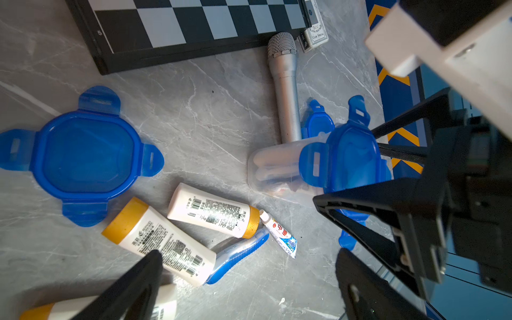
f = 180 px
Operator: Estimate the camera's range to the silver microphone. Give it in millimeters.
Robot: ~267 mm
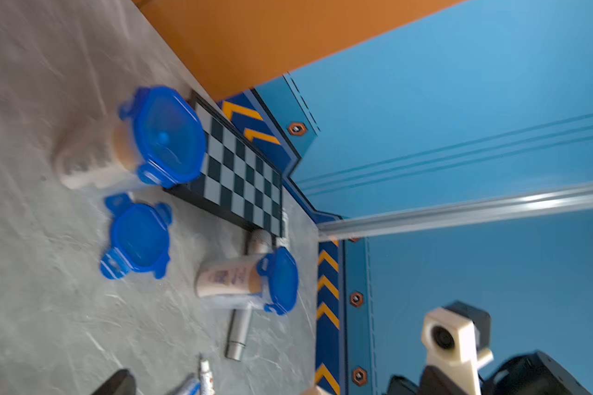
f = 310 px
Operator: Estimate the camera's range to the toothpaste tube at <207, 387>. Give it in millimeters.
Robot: ~463 mm
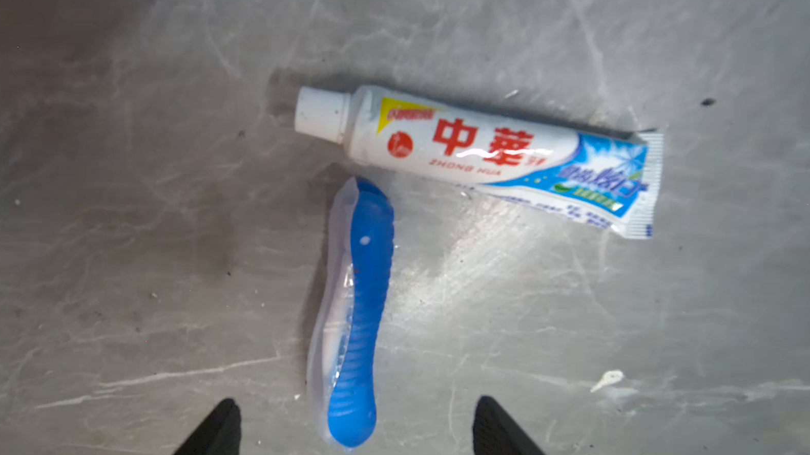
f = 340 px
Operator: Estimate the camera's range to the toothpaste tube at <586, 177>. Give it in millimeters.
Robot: ~93 mm
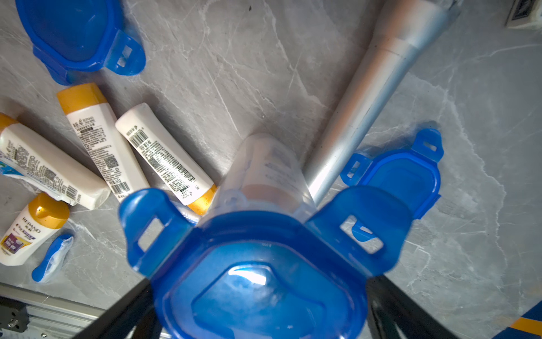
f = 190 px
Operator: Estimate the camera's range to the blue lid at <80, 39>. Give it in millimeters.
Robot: ~165 mm
